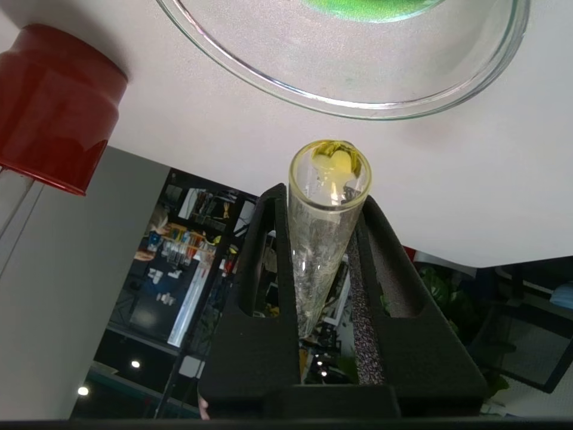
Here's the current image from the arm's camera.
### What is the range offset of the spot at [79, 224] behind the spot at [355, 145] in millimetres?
429

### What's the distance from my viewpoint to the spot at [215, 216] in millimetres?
3084

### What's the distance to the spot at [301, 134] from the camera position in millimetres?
271

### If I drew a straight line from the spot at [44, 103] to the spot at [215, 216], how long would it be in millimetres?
2886

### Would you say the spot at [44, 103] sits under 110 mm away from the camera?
no

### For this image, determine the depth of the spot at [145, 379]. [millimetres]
4126

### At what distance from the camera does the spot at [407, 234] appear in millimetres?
441

